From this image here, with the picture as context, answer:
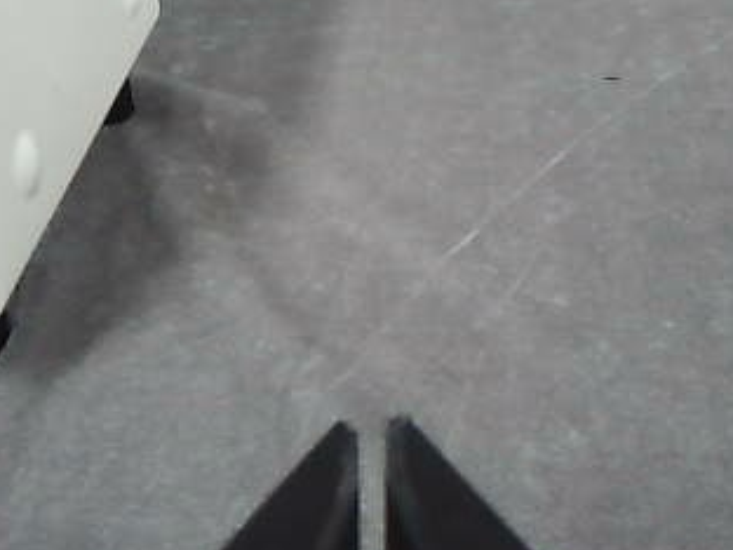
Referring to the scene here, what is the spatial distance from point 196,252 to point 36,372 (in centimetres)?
6.7

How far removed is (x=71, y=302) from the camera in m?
0.33

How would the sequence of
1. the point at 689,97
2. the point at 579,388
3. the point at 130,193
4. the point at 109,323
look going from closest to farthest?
the point at 579,388 < the point at 109,323 < the point at 130,193 < the point at 689,97

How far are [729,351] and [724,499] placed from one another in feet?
0.18

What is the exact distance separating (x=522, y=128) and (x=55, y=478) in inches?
8.56

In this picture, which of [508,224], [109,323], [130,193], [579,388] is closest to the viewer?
[579,388]

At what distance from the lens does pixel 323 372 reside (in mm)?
302

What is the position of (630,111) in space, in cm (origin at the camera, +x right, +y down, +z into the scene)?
(10.3, -6.4, 40.9)

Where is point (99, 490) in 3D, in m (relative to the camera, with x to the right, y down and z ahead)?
(-0.067, 0.054, 0.271)

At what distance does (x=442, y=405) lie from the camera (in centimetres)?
29.0

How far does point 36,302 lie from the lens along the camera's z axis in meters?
0.33

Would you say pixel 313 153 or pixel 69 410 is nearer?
pixel 69 410

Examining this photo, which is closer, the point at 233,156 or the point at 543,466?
the point at 543,466

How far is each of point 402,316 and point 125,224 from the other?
0.11 meters

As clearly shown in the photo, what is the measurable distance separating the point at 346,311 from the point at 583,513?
0.10 meters

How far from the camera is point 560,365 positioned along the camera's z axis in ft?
0.98

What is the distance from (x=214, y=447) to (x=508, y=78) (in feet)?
0.73

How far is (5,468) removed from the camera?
0.28 m

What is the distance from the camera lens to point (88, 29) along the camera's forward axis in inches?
13.45

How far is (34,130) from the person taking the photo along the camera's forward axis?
0.983ft

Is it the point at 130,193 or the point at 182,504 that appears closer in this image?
the point at 182,504

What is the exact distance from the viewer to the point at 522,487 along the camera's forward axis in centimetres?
26.6

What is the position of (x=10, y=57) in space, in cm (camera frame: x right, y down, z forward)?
(-9.6, -5.8, 28.2)
